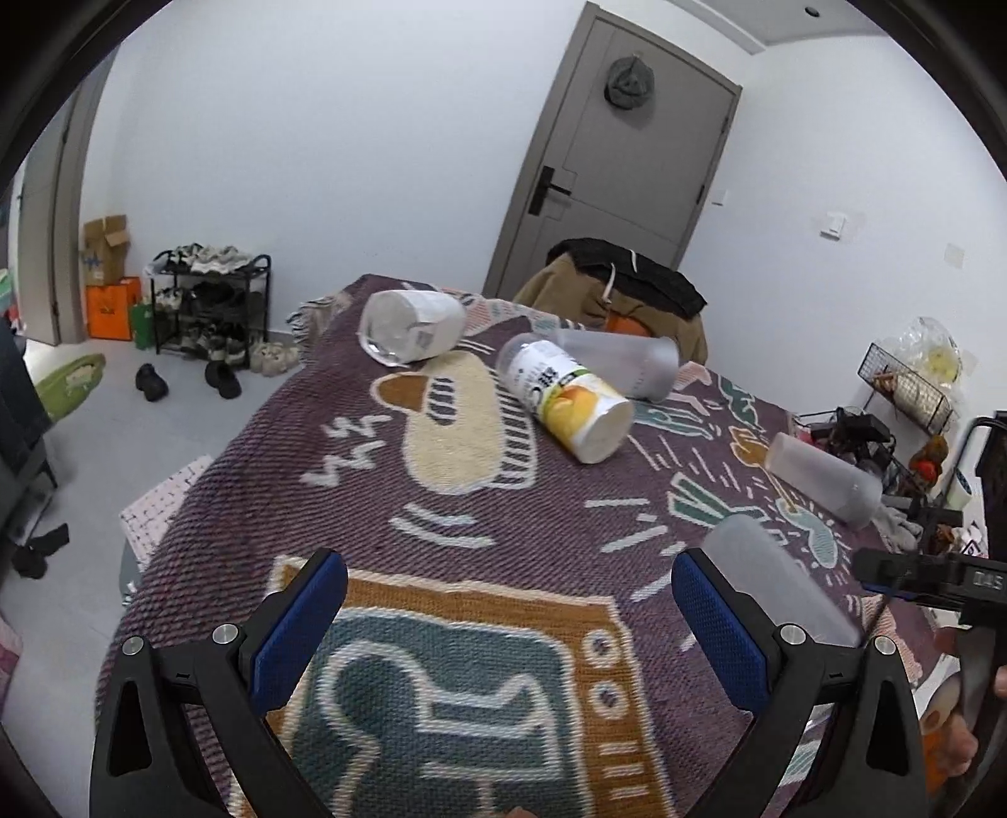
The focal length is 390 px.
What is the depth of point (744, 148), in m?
1.151
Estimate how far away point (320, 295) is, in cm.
156.7
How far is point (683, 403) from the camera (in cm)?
52.3
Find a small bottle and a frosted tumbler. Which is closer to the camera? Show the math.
Small bottle: at (571, 401), depth ≈ 29.9 cm
Frosted tumbler: at (819, 467), depth ≈ 38.8 cm
Depths: 29.9 < 38.8
Closer to the camera: small bottle
